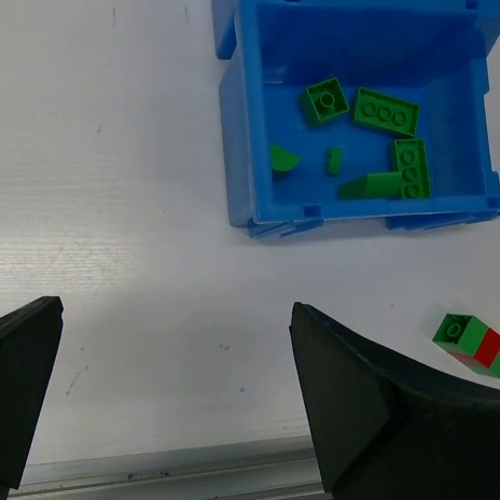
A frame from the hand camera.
If this image were projected onto a see-through screen, is the green lego at (383,112) on the right or left for viewers behind the screen?
=> Left
Dragging the mouse pointer from the green lego at (383,112) to the small green brick at (460,334) in this image, which way would it move, right or left?
=> Right
Moving sideways at a steady speed, the small green brick at (460,334) would exit the picture quickest by heading which way, right or left?
=> Right
In image coordinates where y increases downward, which object has the bigger y value: the green lego at (383,112) or the small green brick at (460,334)?
=> The small green brick
If the image centre were the origin and the x-axis pointed left, would the tiny green brick at (335,155)'s x value be positive or negative?
=> Negative
If someone viewed this photo upside down, would the tiny green brick at (335,155) look lower than the small green brick at (460,334) to them?
=> Yes
